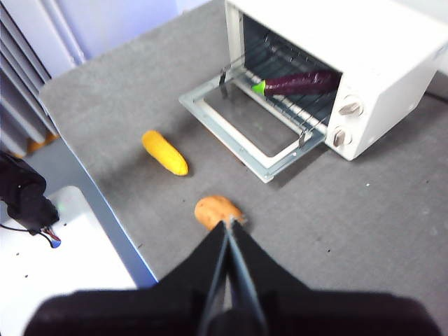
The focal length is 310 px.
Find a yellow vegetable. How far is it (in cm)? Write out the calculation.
Location: (161, 150)
Edges: (158, 160), (173, 146)
Size in the image = √((173 - 158)² + (160 - 146)²) = 21 px
True size ≈ 4.1 cm
Depth = focal length × true size / size in the image = 310 × 4.1 / 21 = 60.5 cm
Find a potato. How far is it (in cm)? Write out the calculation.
Location: (213, 209)
Edges: (195, 215), (236, 207)
Size in the image = √((236 - 195)² + (215 - 207)²) = 42 px
True size ≈ 7.4 cm
Depth = focal length × true size / size in the image = 310 × 7.4 / 42 = 54.6 cm
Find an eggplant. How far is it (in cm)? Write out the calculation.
Location: (318, 82)
Edges: (295, 73), (297, 94)
Size in the image = √((297 - 295)² + (94 - 73)²) = 21 px
True size ≈ 3.8 cm
Depth = focal length × true size / size in the image = 310 × 3.8 / 21 = 56.1 cm
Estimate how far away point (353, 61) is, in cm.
49.2
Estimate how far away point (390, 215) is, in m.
0.56
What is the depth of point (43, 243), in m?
0.57
